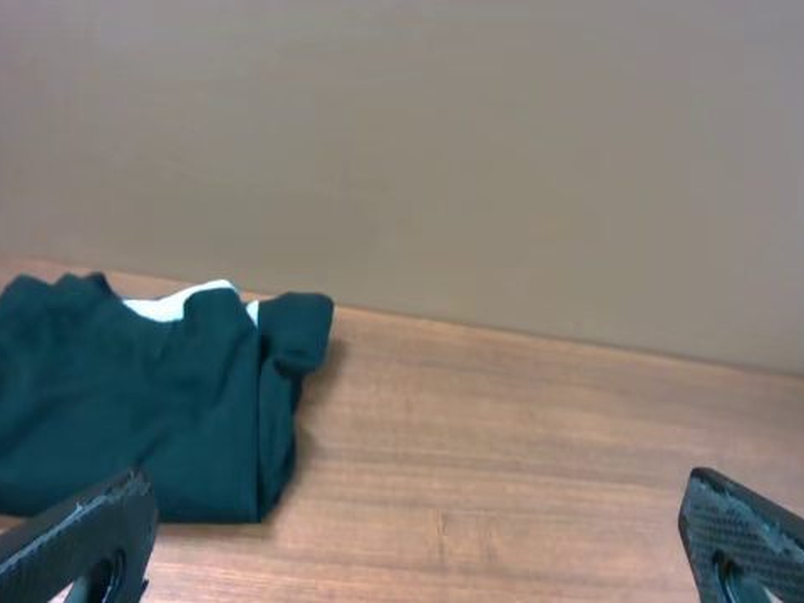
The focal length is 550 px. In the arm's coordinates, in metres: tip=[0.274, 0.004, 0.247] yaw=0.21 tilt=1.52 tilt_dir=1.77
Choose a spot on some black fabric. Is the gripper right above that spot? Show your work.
Black fabric: at (81, 391)
Spot straight below the gripper: below the image
Error right in the image ≈ -0.211 m
Error up in the image ≈ 0.247 m
Image right, in the arm's axes = (cos(yaw), sin(yaw)) = (cos(0.21), sin(0.21)) = (0.978, 0.208)
Image up, in the arm's axes = (-sin(yaw), cos(yaw)) = (-0.208, 0.978)
Move = error right × image right + error up × image up = -0.211 × (0.978, 0.208) + 0.247 × (-0.208, 0.978) = (-0.258, 0.198) m
New position = tip + move = (0.274, 0.004) + (-0.258, 0.198) = (0.016, 0.202) m
Distance to move = √((-0.258)² + 0.198²) = 0.325 m
Lined up (within 0.02 m)? 0.325 ≥ 0.02, so no
